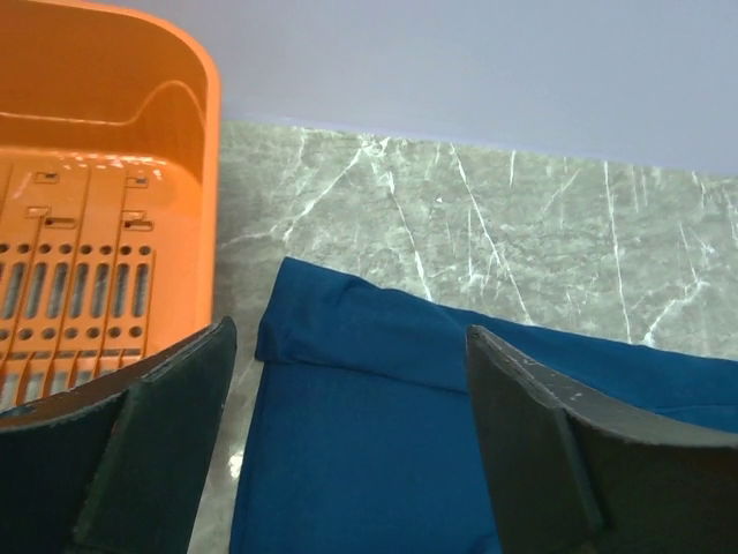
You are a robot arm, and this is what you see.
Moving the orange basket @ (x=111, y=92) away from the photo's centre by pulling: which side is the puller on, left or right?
left
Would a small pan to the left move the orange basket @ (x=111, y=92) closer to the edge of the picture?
no
